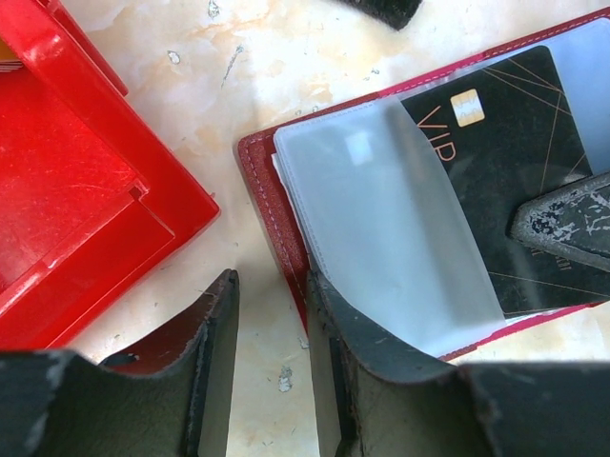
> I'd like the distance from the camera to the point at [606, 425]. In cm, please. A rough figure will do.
3cm
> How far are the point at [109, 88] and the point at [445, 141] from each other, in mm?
114mm
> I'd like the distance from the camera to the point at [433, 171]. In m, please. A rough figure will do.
0.15m
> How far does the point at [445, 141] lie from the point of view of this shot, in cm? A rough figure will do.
15cm
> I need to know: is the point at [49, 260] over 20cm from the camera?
No
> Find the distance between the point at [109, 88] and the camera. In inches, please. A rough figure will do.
3in
